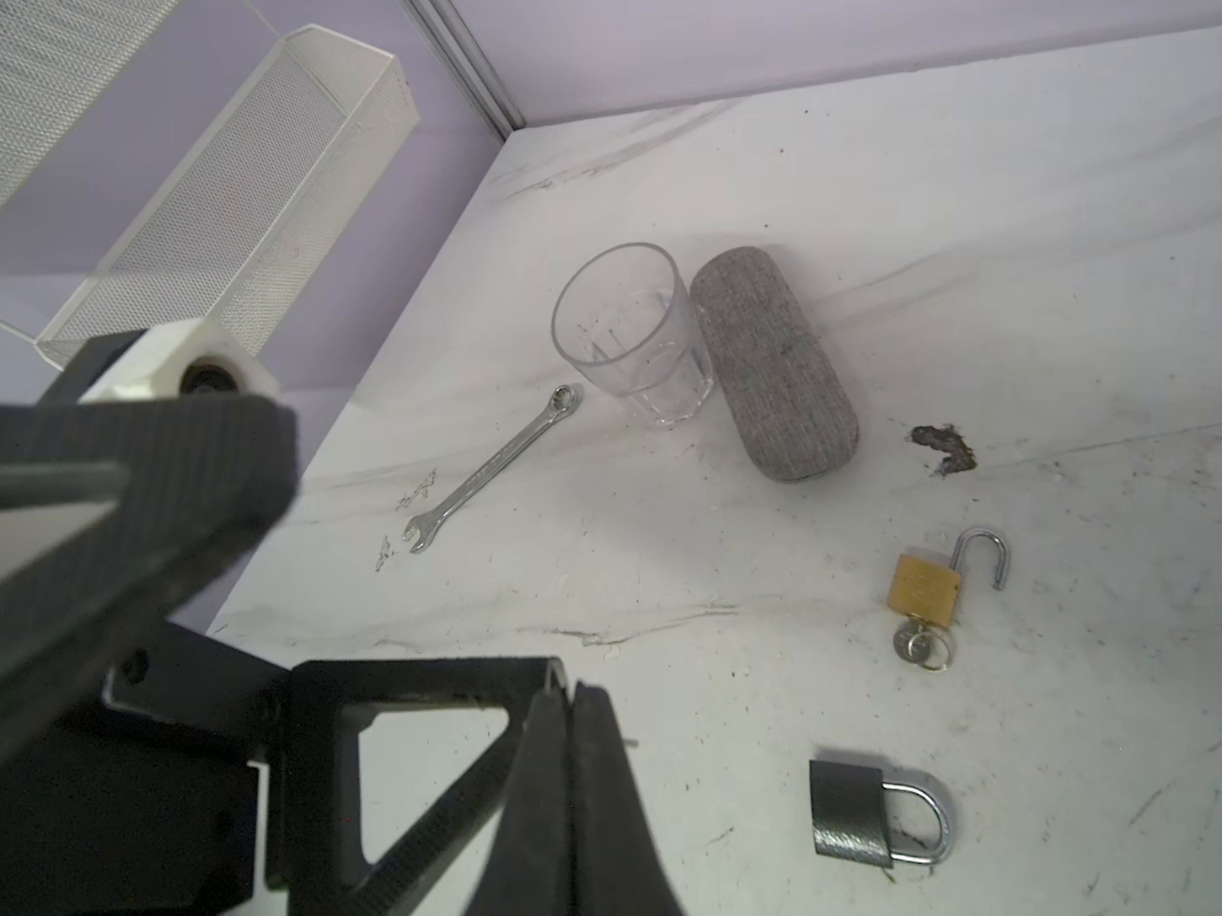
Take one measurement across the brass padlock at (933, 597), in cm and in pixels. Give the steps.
Physical size ≈ 6.7 cm
Opposite edges: (896, 652), (983, 526)
Apparent size = √((983 - 896)² + (652 - 526)²) = 153 px
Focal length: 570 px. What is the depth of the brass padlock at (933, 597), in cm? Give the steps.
Distance = focal length × physical size / apparent size = 570 × 6.7 / 153 = 25.0 cm
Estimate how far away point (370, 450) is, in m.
0.543
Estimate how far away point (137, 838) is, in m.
0.111
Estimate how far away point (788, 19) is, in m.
0.462
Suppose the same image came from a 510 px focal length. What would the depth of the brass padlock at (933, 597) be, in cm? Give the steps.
Distance = focal length × physical size / apparent size = 510 × 6.7 / 153 = 22.3 cm
